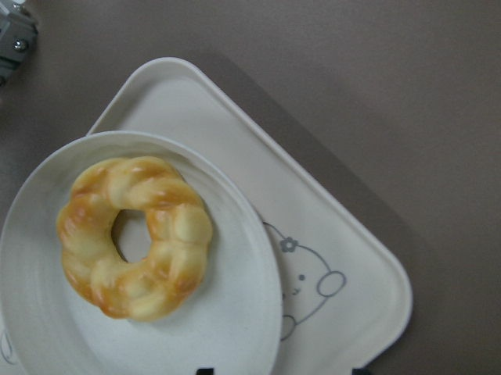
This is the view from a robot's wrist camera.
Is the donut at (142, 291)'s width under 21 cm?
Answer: yep
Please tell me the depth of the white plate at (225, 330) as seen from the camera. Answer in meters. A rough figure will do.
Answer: That's 0.22 m.
